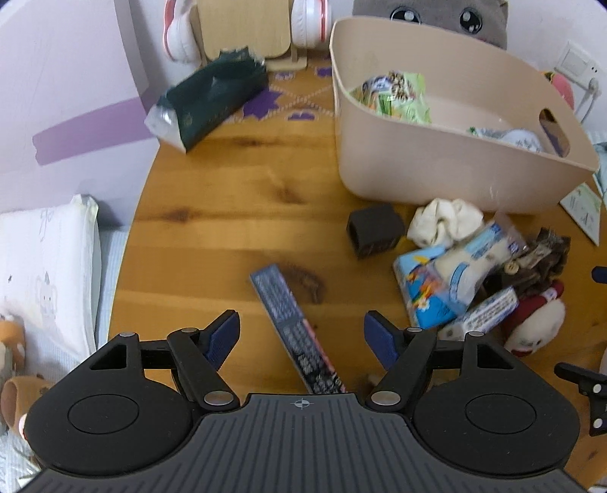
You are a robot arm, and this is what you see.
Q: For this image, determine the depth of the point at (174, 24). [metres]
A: 0.281 metres
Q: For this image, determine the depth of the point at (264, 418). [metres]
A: 0.055 metres
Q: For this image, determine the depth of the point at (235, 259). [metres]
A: 0.248 metres
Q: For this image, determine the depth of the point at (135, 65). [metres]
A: 0.325 metres
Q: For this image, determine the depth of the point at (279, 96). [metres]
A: 0.340 metres
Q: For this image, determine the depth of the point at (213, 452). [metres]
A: 0.044 metres
